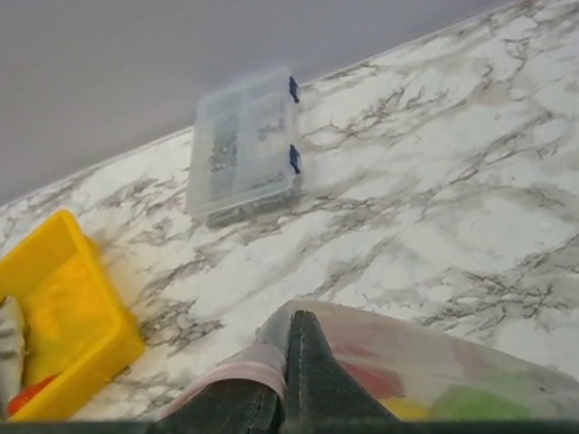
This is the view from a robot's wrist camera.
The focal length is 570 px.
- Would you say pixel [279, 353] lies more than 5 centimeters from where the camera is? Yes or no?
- Yes.
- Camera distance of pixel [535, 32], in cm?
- 65 centimeters.
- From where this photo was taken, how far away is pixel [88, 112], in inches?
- 32 inches.
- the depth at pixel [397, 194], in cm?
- 61 centimeters.
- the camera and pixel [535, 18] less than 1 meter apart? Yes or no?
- Yes.
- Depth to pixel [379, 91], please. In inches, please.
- 28 inches.
